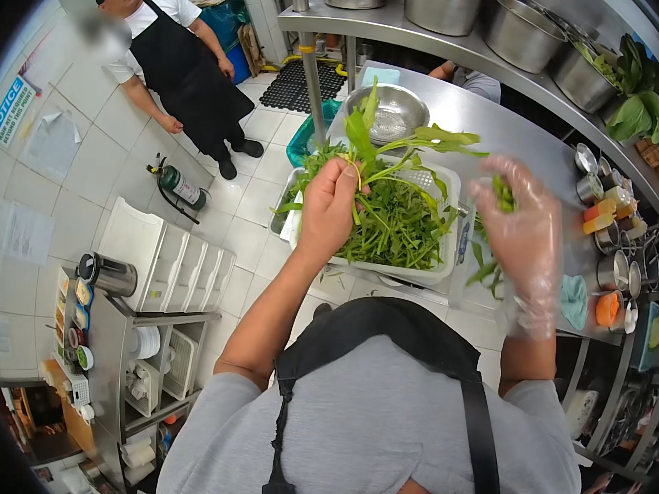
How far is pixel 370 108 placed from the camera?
0.846 feet

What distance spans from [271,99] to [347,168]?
1.876 meters

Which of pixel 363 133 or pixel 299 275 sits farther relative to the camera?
pixel 299 275

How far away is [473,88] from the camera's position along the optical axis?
857mm

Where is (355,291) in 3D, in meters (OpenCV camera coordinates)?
(0.151, 0.259, 1.436)

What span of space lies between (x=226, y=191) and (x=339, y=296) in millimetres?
1029

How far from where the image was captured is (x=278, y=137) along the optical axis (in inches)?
64.91

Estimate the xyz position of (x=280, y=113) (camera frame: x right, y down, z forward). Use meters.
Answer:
(-0.378, -0.996, 1.687)

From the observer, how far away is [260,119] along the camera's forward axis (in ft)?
5.626

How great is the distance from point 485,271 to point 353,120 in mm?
259

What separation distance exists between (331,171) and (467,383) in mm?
296

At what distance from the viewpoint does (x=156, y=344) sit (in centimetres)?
89.9

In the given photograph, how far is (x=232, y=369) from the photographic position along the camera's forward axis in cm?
33.2

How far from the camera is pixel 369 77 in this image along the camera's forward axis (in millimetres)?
764

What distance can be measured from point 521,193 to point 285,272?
294 mm

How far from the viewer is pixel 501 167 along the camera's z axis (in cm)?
18.9

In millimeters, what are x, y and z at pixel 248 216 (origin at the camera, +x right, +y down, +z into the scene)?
(-532, -200, 1591)

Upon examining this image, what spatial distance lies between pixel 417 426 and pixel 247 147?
5.840ft

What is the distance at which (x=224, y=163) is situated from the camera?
5.310 ft
